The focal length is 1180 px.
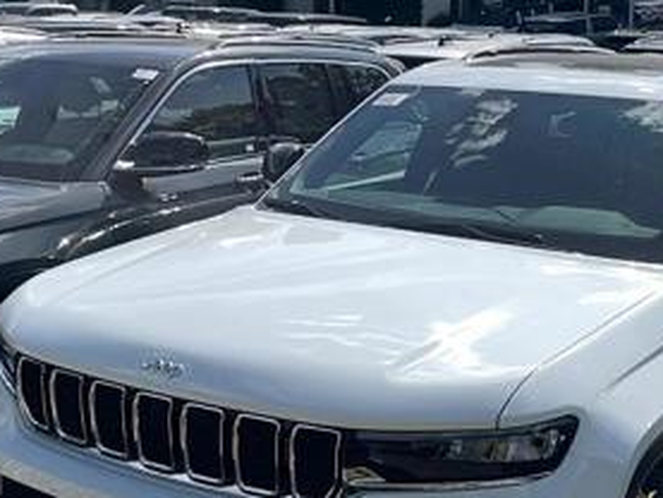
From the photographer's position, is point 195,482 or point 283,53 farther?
point 283,53

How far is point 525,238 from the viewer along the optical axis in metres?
3.83

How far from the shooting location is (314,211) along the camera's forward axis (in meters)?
4.38

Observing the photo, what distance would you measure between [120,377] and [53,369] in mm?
308

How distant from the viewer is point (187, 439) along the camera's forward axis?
3.09 meters

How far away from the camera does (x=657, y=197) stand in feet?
12.8

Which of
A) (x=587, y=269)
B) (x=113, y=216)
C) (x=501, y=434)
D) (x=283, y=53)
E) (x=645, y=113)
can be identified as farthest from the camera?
(x=283, y=53)

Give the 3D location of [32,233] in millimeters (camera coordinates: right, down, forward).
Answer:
(-1186, -64, 4796)

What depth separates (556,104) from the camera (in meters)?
4.40

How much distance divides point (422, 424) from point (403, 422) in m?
0.05

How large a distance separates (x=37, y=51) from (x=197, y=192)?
1247mm

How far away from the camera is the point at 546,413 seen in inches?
110

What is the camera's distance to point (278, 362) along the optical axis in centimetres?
297

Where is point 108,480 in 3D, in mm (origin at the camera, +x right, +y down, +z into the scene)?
(-586, 612, 3201)

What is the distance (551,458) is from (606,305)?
609 millimetres

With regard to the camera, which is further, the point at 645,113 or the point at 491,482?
the point at 645,113

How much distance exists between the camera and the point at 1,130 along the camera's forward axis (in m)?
5.68

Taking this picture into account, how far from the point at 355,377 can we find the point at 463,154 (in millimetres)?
1666

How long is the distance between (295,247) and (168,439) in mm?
977

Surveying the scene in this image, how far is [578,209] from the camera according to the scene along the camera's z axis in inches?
155

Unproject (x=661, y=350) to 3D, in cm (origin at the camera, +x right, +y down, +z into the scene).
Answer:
(92, 28, 322)

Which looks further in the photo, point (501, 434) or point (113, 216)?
point (113, 216)

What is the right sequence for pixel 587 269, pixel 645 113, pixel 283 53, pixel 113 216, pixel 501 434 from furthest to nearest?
pixel 283 53 > pixel 113 216 > pixel 645 113 > pixel 587 269 > pixel 501 434
